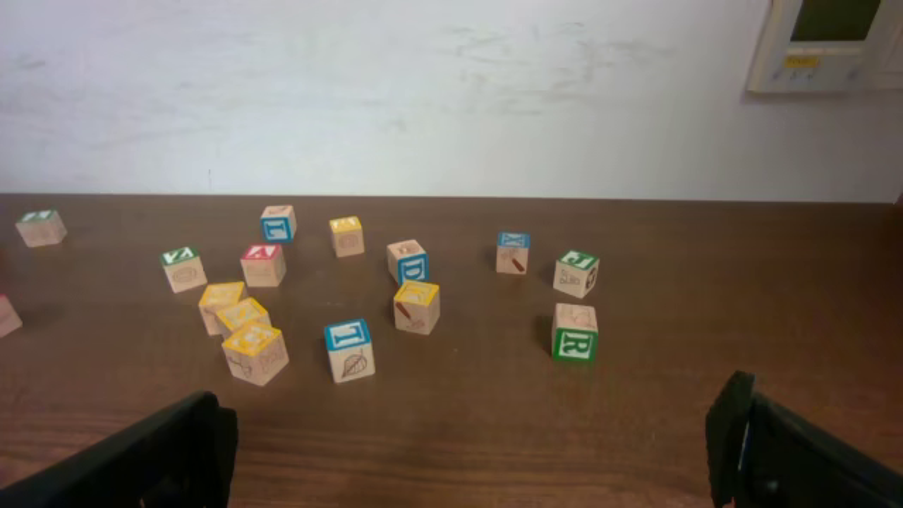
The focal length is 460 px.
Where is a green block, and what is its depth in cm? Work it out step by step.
Position in the image: (574, 345)
Endpoints: (554, 343), (596, 347)
Size in the image = sqrt((596 - 554)^2 + (347 - 343)^2) = 42 px
Actual size: about 3.1 cm
Distance from the camera = focal length * actual size / size in the image = 460 * 3.1 / 42 = 34.0 cm
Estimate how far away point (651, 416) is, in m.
0.302
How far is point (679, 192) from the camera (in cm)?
61.9
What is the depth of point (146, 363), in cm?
34.9
